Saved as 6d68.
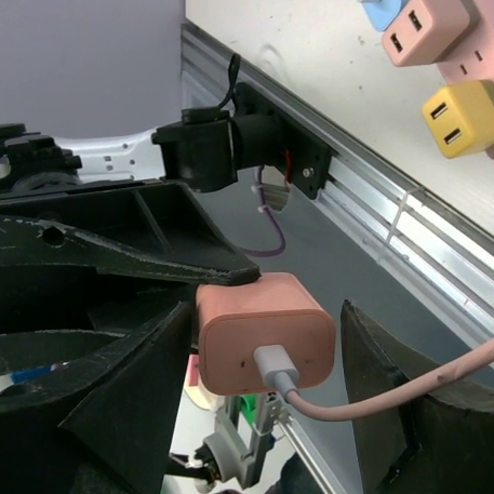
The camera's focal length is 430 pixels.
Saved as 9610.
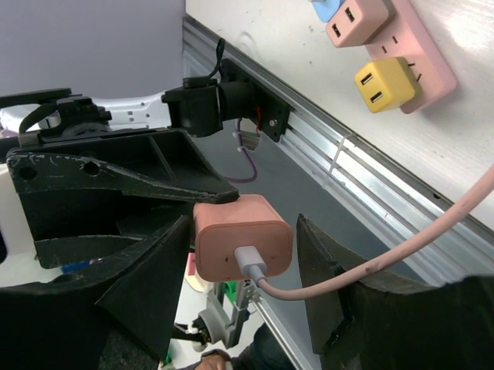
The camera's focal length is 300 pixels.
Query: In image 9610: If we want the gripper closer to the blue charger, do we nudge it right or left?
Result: Right
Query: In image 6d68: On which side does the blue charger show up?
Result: Right
